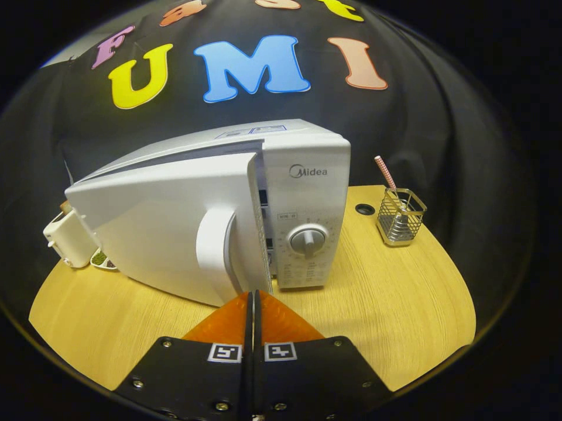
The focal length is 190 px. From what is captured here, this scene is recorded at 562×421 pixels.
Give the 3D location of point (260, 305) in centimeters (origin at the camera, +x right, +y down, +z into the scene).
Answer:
(-1.2, 7.3, 11.4)

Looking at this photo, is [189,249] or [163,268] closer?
[189,249]

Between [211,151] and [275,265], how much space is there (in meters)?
0.174

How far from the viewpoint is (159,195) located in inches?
5.08

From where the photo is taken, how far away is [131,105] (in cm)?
44.0

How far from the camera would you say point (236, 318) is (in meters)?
0.095

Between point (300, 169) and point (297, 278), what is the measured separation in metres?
0.176

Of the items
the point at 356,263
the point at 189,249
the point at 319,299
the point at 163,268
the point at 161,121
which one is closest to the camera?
the point at 189,249

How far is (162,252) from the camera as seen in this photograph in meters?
0.175

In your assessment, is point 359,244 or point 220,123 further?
point 220,123

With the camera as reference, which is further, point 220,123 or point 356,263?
point 220,123

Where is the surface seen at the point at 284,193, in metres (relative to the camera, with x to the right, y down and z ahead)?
(0.004, -0.018, 0.174)

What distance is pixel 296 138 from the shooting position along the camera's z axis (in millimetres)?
160

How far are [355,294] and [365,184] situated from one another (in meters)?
0.488

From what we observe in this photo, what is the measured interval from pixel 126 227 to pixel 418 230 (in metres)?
0.552

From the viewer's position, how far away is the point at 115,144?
0.506m

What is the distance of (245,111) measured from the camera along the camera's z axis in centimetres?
51.5

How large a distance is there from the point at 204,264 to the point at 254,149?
124 millimetres

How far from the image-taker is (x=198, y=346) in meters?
0.058

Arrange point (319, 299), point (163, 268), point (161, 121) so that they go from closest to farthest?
point (163, 268) < point (319, 299) < point (161, 121)

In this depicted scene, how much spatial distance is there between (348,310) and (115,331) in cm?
40.8

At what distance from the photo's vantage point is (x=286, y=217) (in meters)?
0.190

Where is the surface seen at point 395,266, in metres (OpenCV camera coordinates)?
(0.218, 0.114, 0.298)
